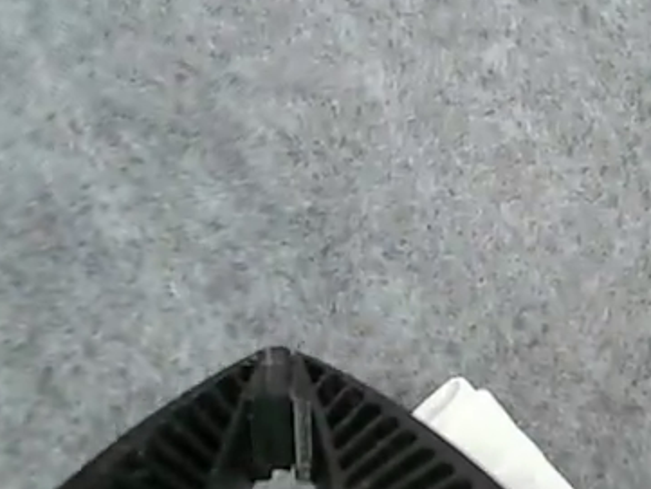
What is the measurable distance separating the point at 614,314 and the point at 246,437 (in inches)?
3.84

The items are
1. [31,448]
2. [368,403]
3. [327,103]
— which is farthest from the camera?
[327,103]

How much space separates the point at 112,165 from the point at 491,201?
0.078m

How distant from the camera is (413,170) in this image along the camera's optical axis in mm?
171

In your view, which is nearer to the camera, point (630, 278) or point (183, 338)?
point (183, 338)

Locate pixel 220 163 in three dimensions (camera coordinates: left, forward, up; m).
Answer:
(0.020, 0.160, 0.016)

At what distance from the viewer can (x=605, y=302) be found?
6.97 inches

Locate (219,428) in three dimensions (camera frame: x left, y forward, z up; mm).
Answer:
(14, 112, -25)

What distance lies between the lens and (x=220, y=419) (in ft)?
0.375

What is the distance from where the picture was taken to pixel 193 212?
157 mm

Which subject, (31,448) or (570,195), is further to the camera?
(570,195)

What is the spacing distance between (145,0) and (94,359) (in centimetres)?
7.0

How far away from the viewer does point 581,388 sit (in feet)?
0.566

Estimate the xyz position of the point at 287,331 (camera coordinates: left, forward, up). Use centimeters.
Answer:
(0.7, 15.8, -1.7)

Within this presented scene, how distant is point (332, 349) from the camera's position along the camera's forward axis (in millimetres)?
160

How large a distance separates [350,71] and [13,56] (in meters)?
0.066

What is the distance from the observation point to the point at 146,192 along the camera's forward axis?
0.511 feet

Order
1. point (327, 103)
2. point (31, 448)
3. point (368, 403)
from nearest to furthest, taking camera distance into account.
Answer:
point (368, 403) < point (31, 448) < point (327, 103)

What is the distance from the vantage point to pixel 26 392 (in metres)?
0.144

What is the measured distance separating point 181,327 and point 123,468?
0.056 metres

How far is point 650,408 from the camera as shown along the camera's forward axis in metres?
0.176

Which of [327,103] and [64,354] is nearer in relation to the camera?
[64,354]

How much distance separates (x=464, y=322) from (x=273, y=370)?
5.9 cm
